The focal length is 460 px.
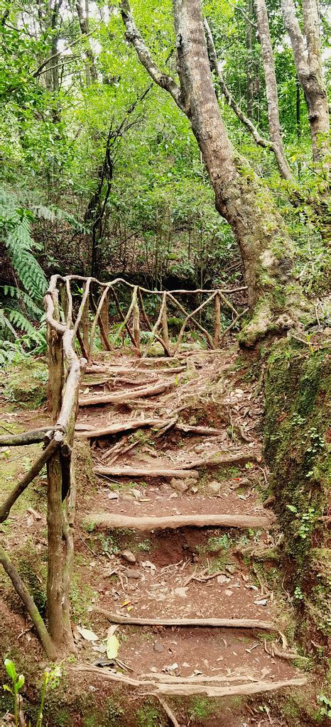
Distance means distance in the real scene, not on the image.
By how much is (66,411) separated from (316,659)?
6.38ft

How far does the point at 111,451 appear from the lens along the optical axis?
14.5ft

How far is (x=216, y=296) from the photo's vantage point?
26.1 feet

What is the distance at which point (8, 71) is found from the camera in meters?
7.20

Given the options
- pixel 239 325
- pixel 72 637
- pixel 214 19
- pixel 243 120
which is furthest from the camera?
pixel 214 19

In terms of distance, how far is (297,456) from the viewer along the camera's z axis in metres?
3.39

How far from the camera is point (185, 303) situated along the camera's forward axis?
39.3 ft

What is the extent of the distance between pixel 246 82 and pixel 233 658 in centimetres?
1780

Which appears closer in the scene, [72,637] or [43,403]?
[72,637]

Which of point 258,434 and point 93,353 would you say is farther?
point 93,353

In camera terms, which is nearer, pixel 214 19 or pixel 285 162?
pixel 285 162

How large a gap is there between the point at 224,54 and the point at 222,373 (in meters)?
14.5

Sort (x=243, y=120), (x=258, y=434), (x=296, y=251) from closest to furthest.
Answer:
(x=296, y=251) < (x=258, y=434) < (x=243, y=120)

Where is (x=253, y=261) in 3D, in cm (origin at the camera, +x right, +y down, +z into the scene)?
(100, -117, 530)

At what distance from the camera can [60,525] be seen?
225 cm

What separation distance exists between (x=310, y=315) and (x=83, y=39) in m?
10.3

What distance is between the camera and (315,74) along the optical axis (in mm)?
6078

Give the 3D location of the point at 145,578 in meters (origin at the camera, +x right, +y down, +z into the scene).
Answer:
(-0.14, 1.54, 3.30)

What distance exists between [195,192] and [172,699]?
31.7 ft

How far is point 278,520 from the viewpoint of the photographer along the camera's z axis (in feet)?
11.3

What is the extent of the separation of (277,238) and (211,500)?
8.12 feet

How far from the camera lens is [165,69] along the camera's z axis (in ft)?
37.3

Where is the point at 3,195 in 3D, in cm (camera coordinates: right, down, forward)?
(-277, -286, 788)
